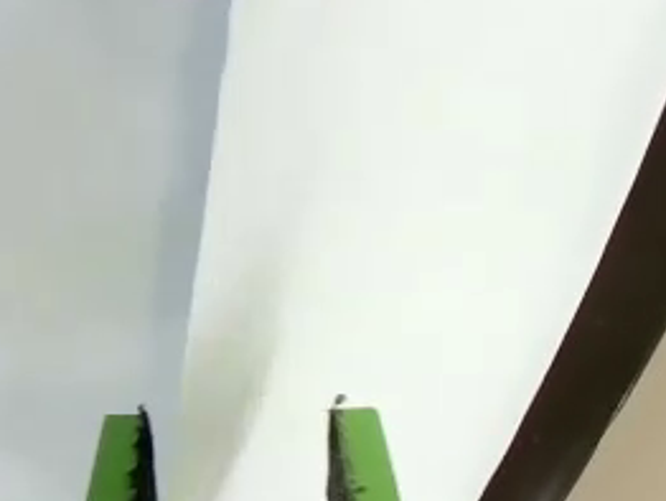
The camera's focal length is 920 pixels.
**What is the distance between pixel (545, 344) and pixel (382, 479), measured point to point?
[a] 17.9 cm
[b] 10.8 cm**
a

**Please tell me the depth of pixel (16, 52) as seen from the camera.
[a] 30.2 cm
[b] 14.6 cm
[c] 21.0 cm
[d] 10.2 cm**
b

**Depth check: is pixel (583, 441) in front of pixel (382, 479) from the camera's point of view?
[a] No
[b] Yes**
a

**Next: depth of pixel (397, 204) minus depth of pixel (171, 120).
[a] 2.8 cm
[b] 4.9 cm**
b

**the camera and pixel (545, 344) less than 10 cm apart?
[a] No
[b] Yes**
a

